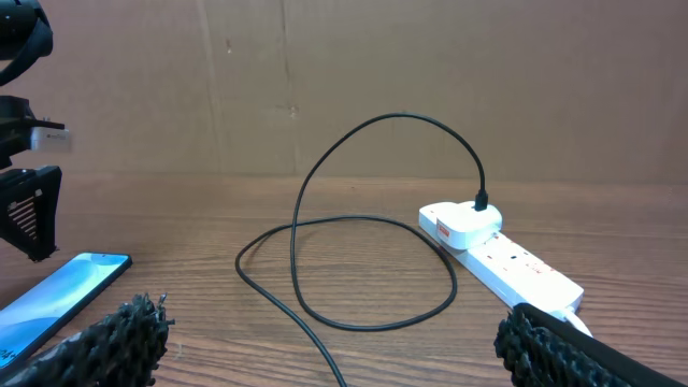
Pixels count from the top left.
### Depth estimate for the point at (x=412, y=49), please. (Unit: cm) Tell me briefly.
The point at (x=412, y=49) is at a depth of 54.0 cm.

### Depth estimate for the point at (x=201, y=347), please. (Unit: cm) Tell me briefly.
Looking through the camera, the point at (x=201, y=347) is about 30.9 cm away.

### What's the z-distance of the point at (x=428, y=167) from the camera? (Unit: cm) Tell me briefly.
In this image, the depth of the point at (x=428, y=167) is roughly 61.5 cm.

